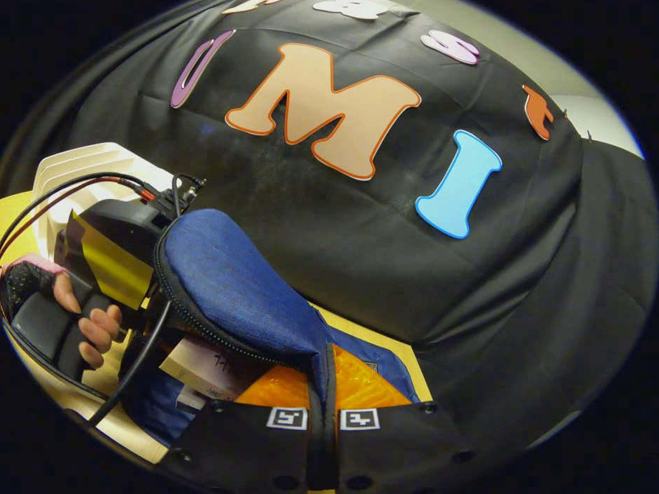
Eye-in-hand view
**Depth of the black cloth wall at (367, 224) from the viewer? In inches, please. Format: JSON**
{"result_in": 19.2}

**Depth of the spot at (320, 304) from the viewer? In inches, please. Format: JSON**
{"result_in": 22.0}

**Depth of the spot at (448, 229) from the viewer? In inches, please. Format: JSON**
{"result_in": 18.9}

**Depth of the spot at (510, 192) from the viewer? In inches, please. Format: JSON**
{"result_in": 17.5}

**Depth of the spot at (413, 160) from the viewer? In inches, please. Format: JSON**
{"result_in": 17.1}

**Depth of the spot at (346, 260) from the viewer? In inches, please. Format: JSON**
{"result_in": 20.4}

